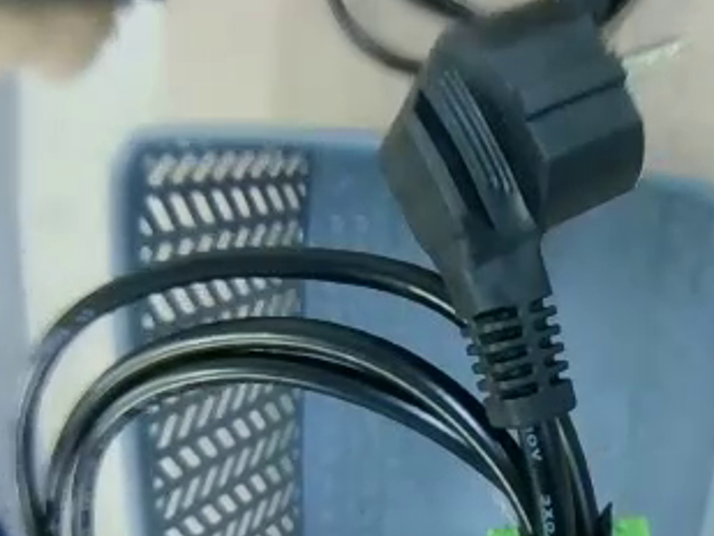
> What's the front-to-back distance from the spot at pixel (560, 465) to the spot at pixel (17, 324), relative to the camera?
Roughly 72.6 inches.
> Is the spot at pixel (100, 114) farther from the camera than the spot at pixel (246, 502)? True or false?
True
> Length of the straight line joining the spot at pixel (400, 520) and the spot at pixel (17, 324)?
Close to 70.3 inches.
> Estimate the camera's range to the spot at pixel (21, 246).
Roughly 75.2 inches.
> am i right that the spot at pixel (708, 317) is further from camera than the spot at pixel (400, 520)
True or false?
False
